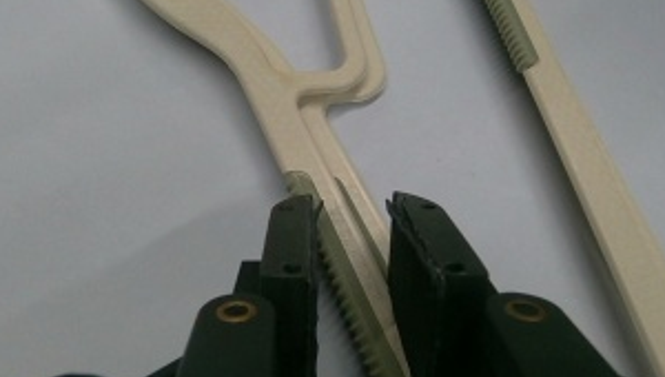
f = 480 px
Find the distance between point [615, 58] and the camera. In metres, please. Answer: 0.167
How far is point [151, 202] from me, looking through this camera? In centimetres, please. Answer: 10.2
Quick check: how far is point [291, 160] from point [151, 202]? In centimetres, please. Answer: 3.2
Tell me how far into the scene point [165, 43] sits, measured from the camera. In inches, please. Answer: 4.6
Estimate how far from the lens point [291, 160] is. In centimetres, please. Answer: 10.1
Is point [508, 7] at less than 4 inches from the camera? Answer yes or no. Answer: no
